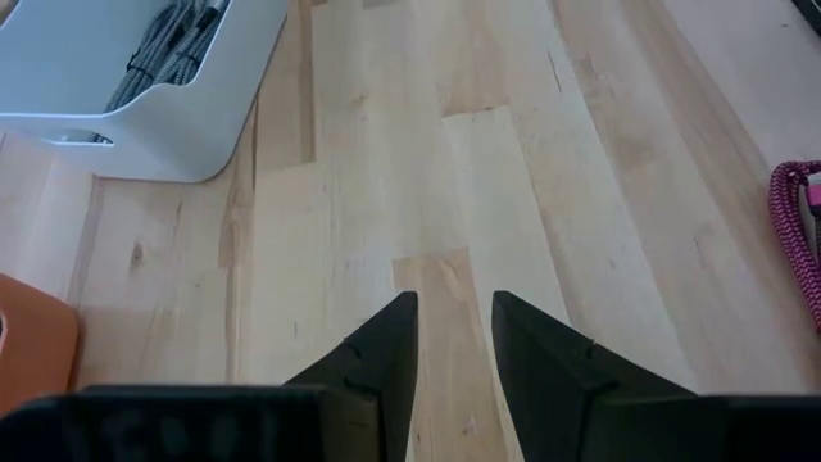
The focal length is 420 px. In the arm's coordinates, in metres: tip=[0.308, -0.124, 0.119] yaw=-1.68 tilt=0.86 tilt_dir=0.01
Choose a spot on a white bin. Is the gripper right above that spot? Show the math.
White bin: pixel (69, 39)
Going straight down, the gripper lands at: (465, 379)
Error right in the image ≈ -0.267 m
Error up in the image ≈ 0.228 m
Image right, in the arm's axes = (cos(yaw), sin(yaw)) = (cos(-1.68), sin(-1.68)) = (-0.109, -0.994)
Image up, in the arm's axes = (-sin(yaw), cos(yaw)) = (0.994, -0.109)
Move = error right × image right + error up × image up = -0.267 × (-0.109, -0.994) + 0.228 × (0.994, -0.109) = (0.256, 0.241) m
Target = tip + move = (0.308, -0.124) + (0.256, 0.241) = (0.564, 0.117) m
Length of the move = √(0.256² + 0.241²) = 0.352 m
Lined up (within 0.02 m)? 0.352 ≥ 0.02, so no
